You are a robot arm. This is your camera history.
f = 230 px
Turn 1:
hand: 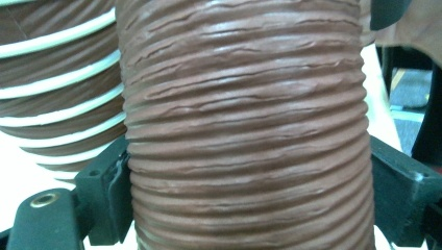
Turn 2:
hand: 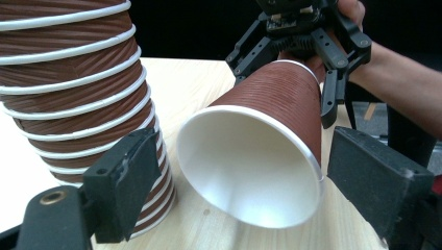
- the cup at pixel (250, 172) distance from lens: 5.8 in
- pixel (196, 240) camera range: 7.6 in
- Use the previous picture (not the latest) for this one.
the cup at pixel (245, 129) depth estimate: 2.1 in
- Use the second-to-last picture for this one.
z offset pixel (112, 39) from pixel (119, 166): 1.3 in
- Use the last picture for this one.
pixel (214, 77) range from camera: 19.2 in
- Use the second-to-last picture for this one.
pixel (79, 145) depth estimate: 4.5 in
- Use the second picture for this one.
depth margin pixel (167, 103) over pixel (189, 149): 10.3 in
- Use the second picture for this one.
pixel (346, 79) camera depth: 6.9 in
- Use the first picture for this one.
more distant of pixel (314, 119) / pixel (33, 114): pixel (33, 114)
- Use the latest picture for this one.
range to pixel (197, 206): 8.7 in
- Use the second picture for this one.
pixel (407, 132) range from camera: 14.7 in
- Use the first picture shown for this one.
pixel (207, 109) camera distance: 2.1 in
